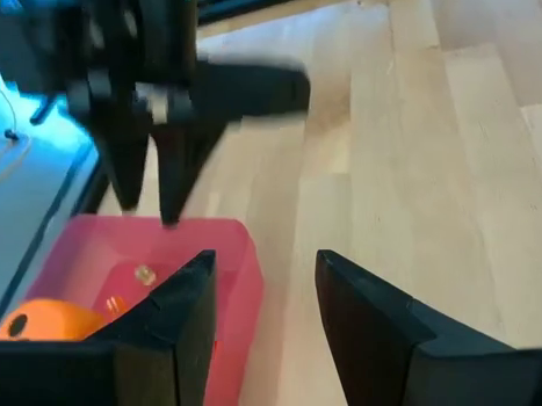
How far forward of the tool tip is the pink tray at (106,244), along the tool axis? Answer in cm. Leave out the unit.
24
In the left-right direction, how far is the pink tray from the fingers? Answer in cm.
13 to the left
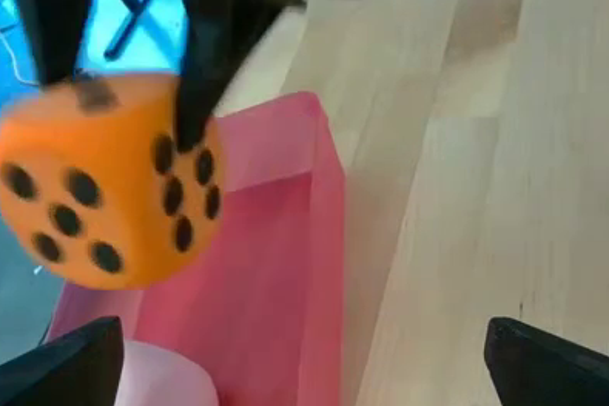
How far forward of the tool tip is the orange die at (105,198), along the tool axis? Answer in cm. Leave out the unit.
9
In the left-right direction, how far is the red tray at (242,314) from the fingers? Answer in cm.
2 to the left
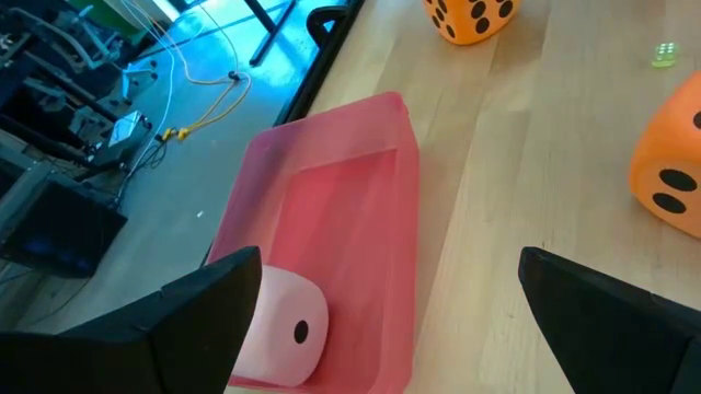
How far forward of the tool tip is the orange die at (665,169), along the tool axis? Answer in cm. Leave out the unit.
9
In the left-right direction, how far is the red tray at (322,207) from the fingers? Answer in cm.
5 to the left
